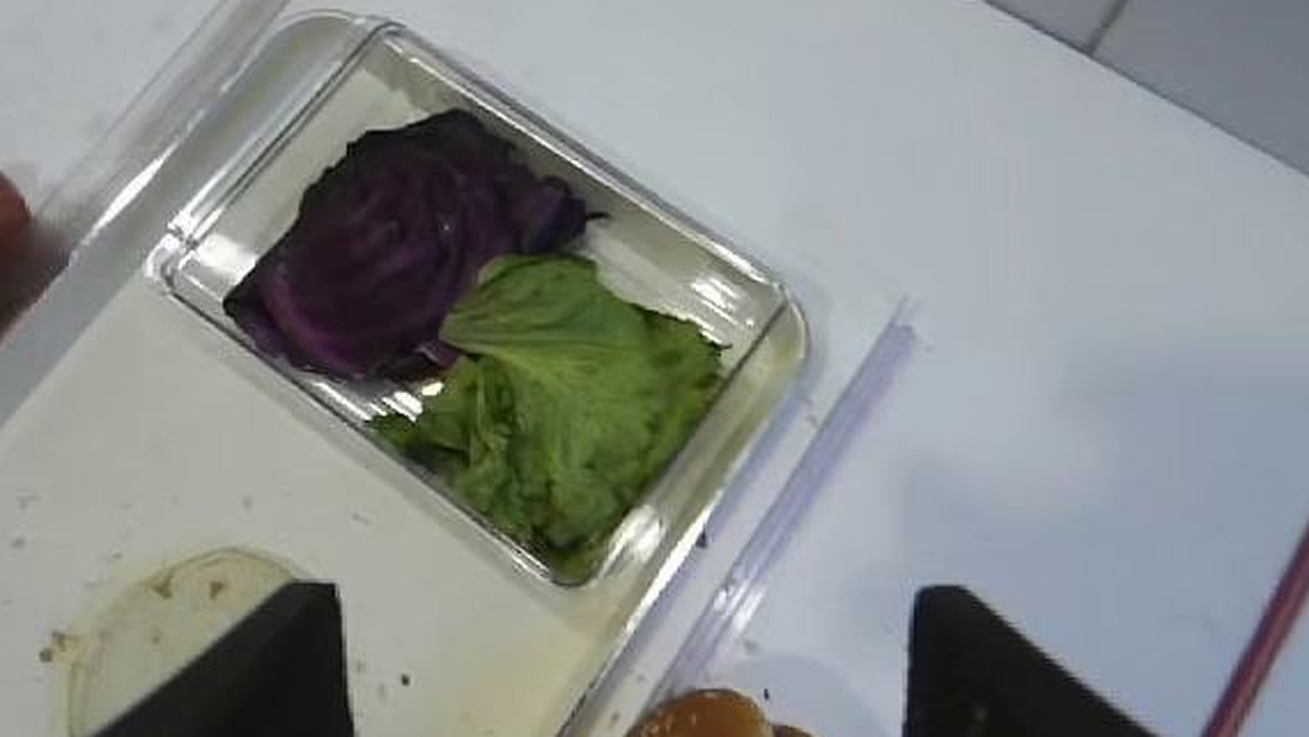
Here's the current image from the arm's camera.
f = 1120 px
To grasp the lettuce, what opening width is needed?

9.6 cm.

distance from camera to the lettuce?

40.2 cm.

